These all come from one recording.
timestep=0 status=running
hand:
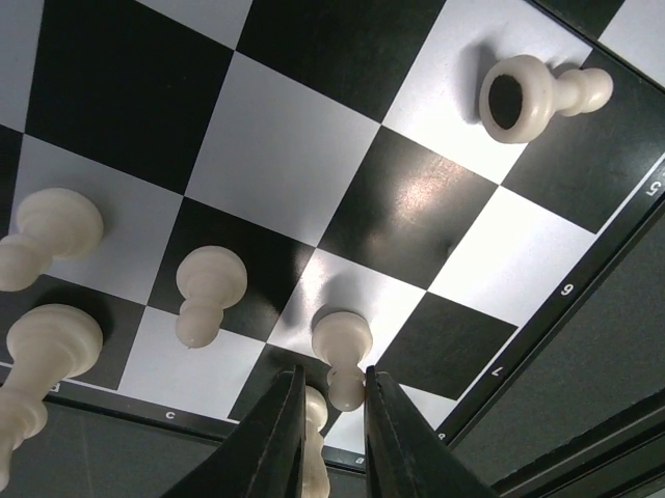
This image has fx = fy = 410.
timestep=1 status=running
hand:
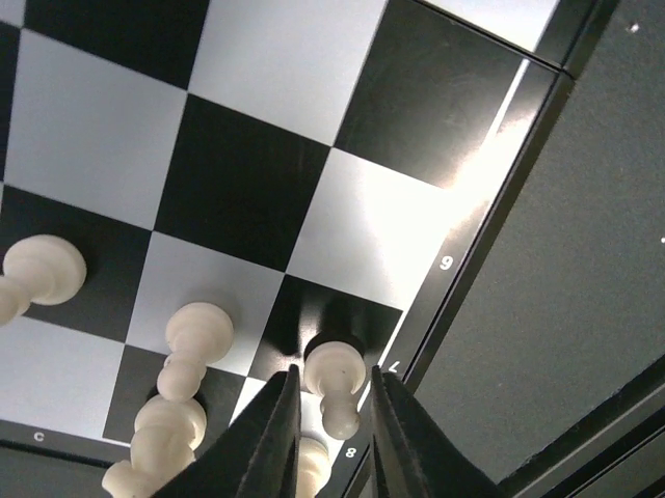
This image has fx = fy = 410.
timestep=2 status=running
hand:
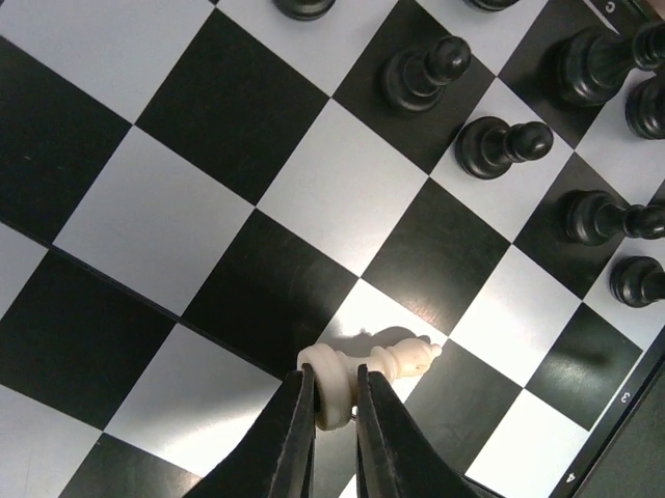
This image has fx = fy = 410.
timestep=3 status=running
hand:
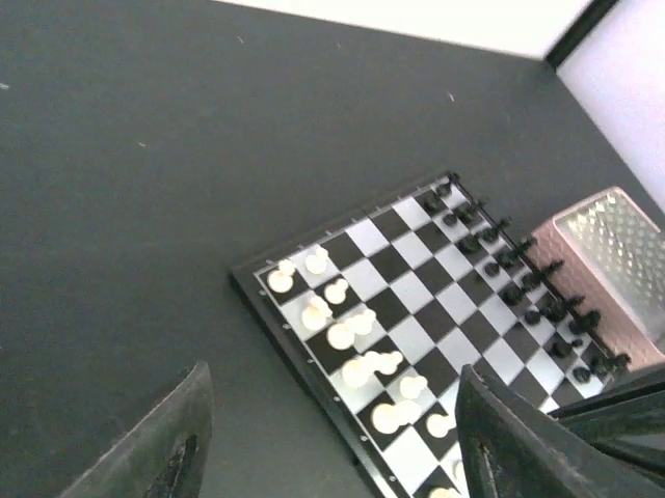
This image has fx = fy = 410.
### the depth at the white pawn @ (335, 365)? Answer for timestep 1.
10.0 centimeters.

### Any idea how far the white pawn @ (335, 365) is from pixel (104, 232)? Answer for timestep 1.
6.2 centimeters.

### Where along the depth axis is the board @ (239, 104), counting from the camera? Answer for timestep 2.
9.2 centimeters.

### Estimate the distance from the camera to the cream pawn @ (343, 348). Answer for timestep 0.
9.9 centimeters.

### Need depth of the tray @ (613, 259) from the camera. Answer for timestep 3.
51.3 centimeters.

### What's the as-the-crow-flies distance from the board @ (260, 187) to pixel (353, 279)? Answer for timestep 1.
3.1 centimeters.

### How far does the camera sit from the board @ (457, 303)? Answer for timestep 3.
36.6 centimeters.

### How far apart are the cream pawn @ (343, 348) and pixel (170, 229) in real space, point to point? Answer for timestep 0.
4.8 centimeters.

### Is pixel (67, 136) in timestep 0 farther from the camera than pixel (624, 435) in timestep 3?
No.

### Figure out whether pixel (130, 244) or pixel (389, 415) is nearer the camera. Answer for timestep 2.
Pixel (389, 415).

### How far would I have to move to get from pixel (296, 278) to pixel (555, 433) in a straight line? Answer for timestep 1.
11.3 centimeters.

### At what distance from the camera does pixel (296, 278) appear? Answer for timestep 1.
9.8 centimeters.

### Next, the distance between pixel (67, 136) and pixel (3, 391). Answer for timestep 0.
5.1 centimeters.

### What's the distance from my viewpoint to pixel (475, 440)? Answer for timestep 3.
8.5 centimeters.

